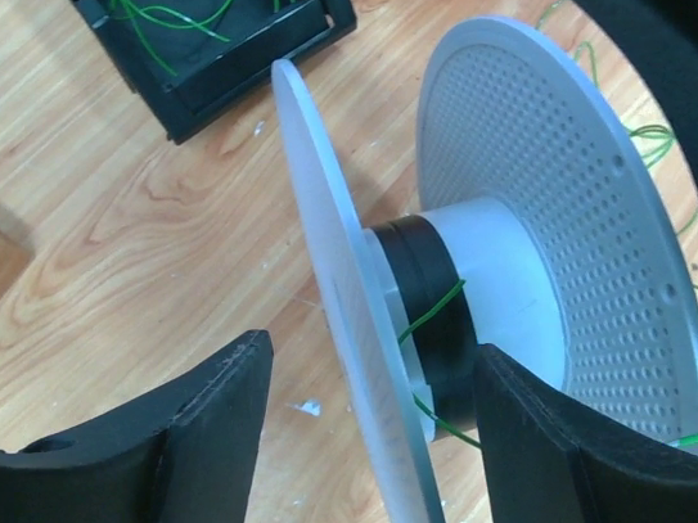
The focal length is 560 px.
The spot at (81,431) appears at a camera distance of eight centimetres.
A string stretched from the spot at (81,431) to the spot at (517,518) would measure seven centimetres.
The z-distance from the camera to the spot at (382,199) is thirty-two centimetres.
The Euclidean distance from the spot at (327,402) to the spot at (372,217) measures eleven centimetres.
